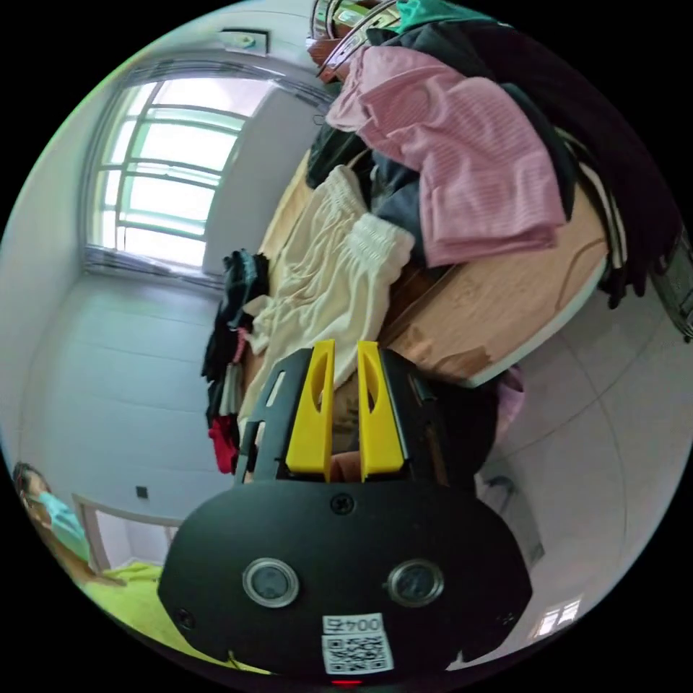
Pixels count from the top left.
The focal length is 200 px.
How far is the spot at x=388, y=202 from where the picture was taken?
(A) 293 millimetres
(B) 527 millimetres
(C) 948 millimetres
(A) 293 millimetres
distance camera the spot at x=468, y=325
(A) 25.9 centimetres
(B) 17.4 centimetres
(A) 25.9 centimetres
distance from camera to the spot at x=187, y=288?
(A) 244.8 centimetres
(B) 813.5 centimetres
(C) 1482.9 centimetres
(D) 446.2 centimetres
(A) 244.8 centimetres
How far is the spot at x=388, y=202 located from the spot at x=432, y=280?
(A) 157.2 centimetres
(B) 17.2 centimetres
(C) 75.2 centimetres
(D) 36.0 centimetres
(B) 17.2 centimetres
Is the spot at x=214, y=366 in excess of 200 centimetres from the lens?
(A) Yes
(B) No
(B) No
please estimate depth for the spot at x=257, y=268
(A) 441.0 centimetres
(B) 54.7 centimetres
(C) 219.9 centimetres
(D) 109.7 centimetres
(D) 109.7 centimetres
